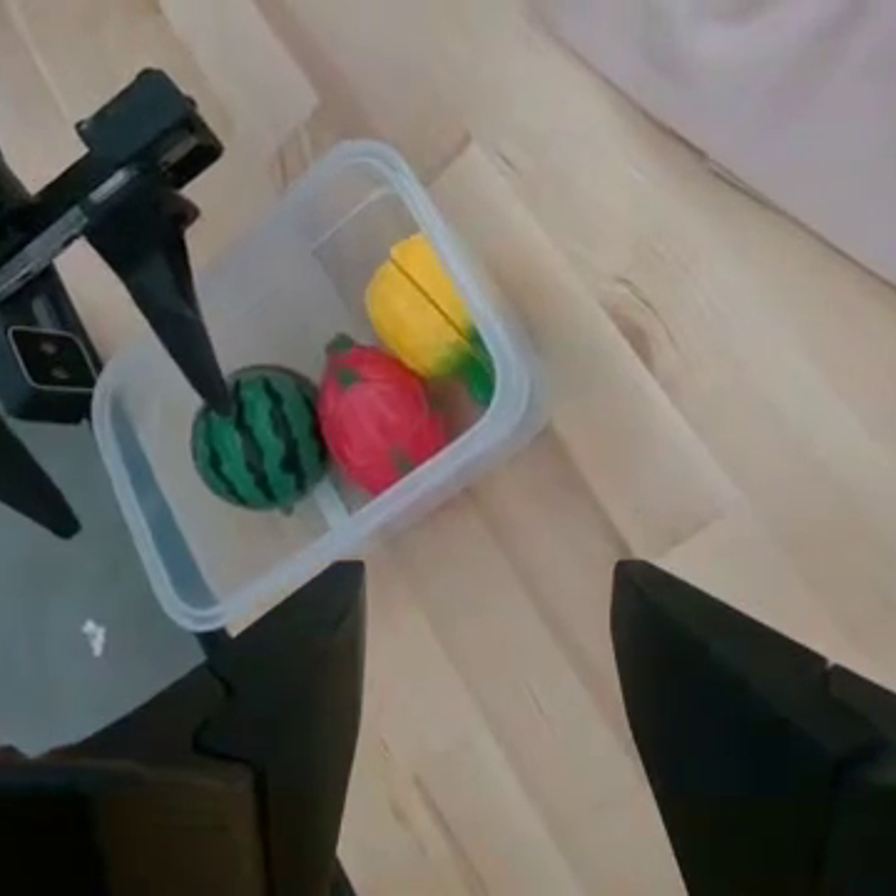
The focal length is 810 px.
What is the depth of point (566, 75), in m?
0.333
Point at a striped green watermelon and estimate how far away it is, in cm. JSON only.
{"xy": [257, 441], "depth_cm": 33.5}
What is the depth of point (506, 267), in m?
0.343
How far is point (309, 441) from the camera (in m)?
0.342
